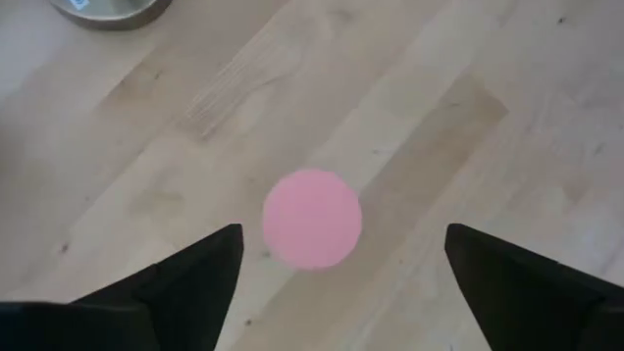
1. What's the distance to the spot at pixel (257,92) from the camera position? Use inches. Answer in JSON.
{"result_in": 9.4}
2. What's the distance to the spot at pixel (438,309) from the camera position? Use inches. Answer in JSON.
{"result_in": 9.3}
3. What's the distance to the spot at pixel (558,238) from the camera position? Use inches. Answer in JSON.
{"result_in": 9.7}
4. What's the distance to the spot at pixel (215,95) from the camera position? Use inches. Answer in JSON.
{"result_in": 9.3}
